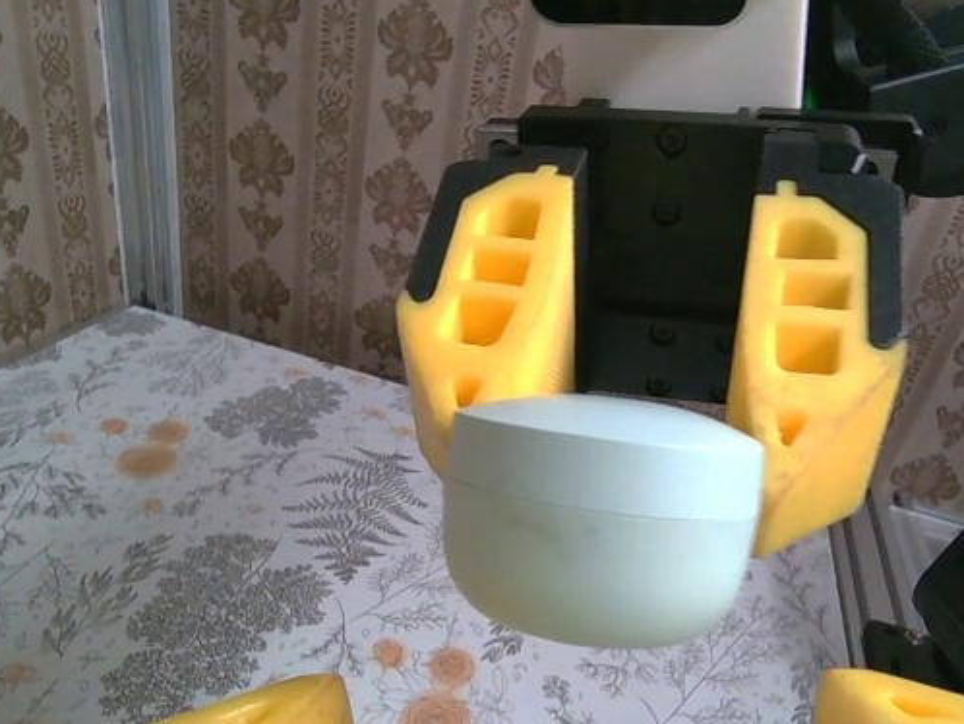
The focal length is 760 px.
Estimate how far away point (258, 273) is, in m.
0.78
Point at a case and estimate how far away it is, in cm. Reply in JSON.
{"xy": [599, 527], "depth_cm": 7.9}
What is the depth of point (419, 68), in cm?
65.3
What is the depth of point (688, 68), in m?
0.15
